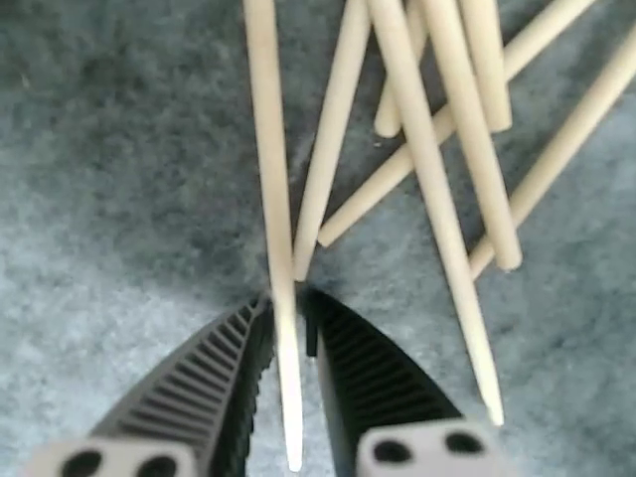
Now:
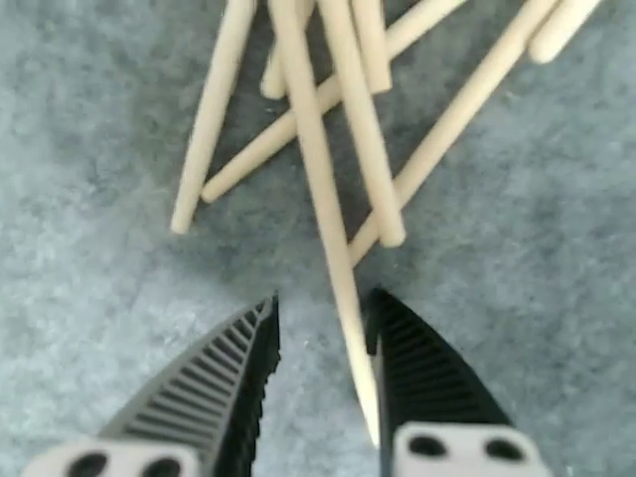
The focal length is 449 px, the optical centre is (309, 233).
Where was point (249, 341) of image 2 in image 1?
on the gripper
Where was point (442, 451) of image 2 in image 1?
on the gripper
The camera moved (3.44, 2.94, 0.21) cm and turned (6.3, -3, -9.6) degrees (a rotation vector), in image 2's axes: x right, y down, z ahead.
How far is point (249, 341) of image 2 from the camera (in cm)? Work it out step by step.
Match in image 1: it moves with the camera, so can't triangulate
Depth ~ 10.2 cm
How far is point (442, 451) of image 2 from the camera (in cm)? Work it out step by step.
Match in image 1: it moves with the camera, so can't triangulate
Depth ~ 7.2 cm
